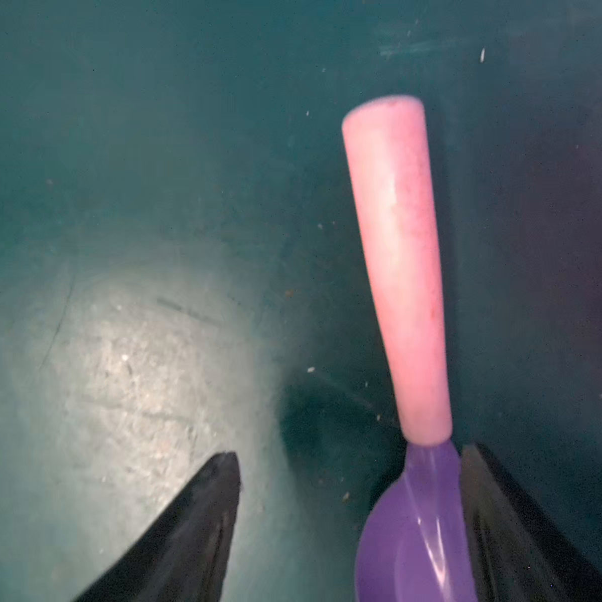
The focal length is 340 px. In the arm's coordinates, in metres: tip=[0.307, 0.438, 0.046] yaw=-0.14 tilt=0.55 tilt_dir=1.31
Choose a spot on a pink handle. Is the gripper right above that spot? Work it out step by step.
Pink handle: pixel (400, 270)
Where the gripper would land: (342, 446)
Error right in the image ≈ 0.015 m
Error up in the image ≈ 0.057 m
Image right, in the arm's axes = (cos(yaw), sin(yaw)) = (cos(-0.14), sin(-0.14)) = (0.990, -0.140)
Image up, in the arm's axes = (-sin(yaw), cos(yaw)) = (0.140, 0.990)
Move = error right × image right + error up × image up = 0.015 × (0.990, -0.140) + 0.057 × (0.140, 0.990) = (0.023, 0.054) m
Target = tip + move = (0.307, 0.438) + (0.023, 0.054) = (0.330, 0.492) m
Distance to move = √(0.023² + 0.054²) = 0.059 m
Lined up (within 0.02 m)? 0.059 ≥ 0.02, so no
